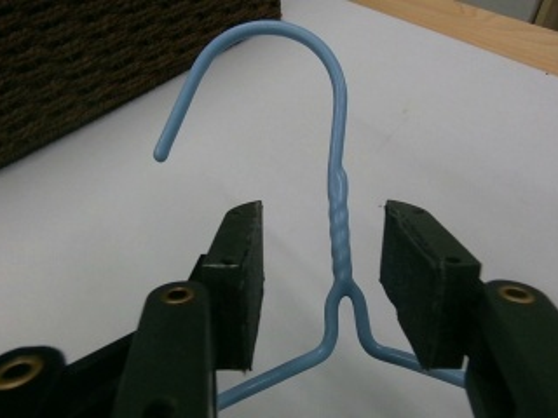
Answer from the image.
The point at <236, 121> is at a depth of 274 mm.
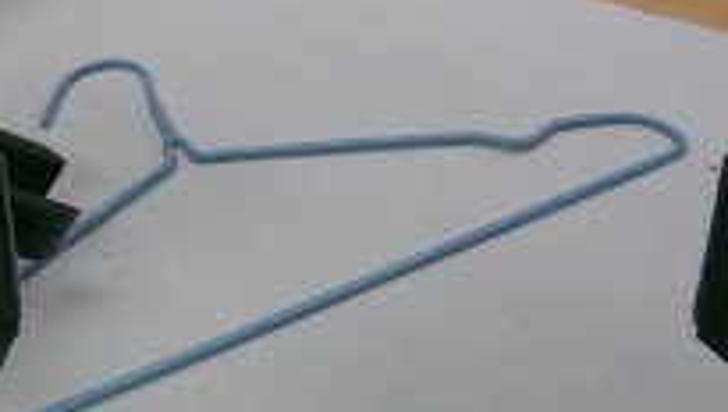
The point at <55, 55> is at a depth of 404 mm.
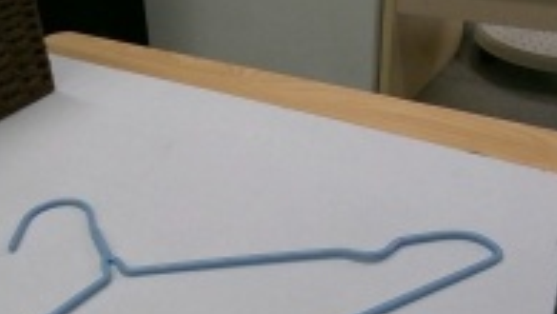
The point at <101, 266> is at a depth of 359 mm.
